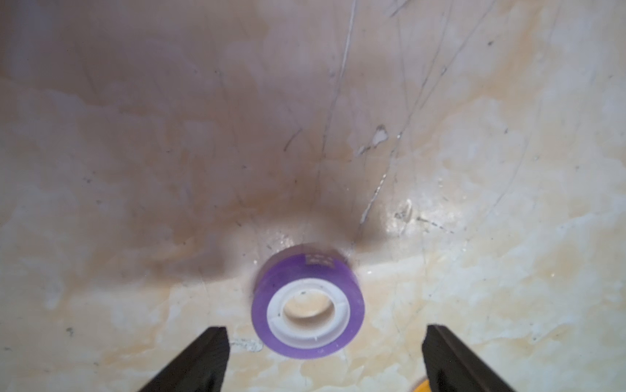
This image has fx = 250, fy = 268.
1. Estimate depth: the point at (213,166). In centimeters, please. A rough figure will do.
approx. 9 cm
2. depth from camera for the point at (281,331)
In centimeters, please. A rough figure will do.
approx. 12 cm
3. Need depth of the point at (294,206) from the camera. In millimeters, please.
approx. 101 mm
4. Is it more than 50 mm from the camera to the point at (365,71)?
yes
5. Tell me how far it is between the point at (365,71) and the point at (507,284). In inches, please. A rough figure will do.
approx. 5 in
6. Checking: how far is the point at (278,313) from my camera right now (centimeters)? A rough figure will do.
approx. 11 cm
